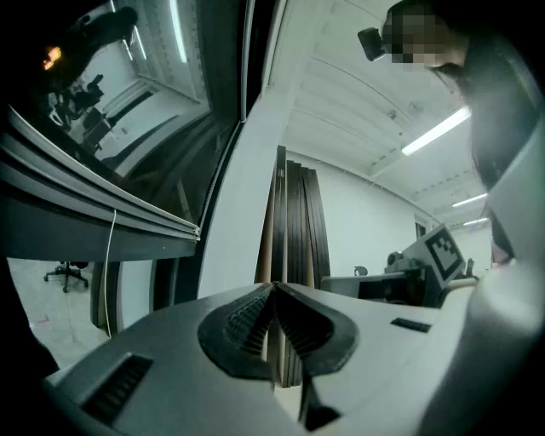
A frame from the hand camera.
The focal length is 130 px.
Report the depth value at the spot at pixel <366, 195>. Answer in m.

Its depth is about 2.226 meters.

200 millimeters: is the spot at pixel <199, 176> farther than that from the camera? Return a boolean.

true

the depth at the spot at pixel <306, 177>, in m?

Close to 0.975 meters.

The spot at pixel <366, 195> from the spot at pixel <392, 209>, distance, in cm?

roughly 91.2 centimeters

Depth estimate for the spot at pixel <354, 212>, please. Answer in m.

Somewhere near 2.034 meters.

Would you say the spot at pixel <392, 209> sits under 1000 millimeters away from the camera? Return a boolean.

false

